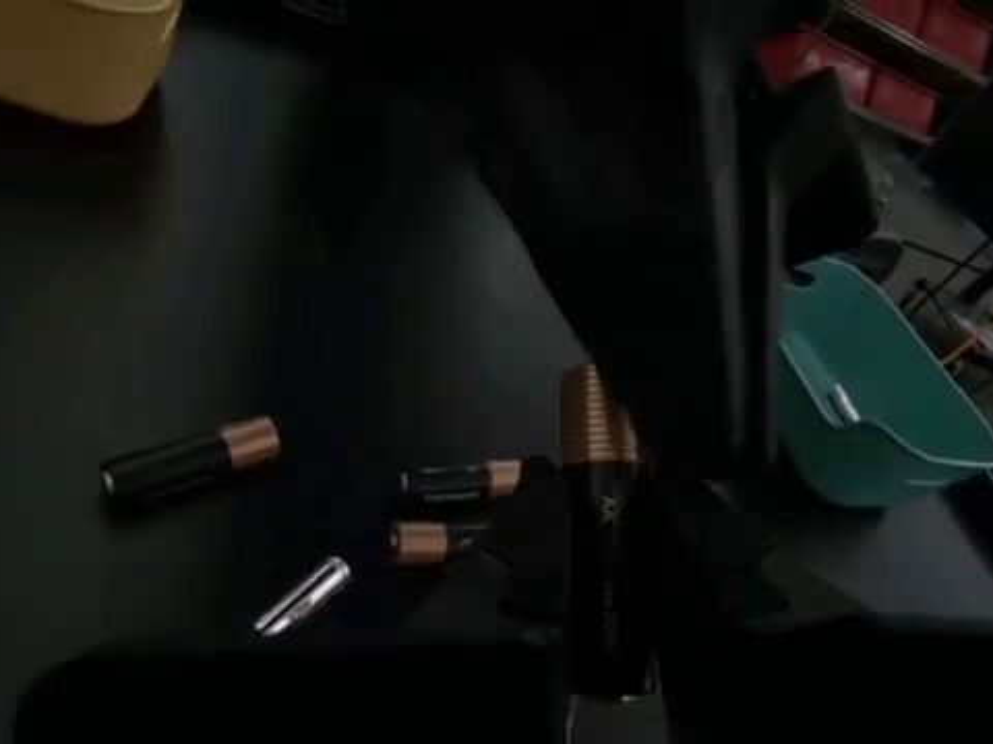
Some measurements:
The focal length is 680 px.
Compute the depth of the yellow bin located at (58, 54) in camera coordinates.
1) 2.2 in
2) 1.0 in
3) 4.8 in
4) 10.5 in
4
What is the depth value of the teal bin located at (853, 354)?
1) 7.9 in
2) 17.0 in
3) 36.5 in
2
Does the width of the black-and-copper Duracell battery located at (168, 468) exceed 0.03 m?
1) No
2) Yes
1
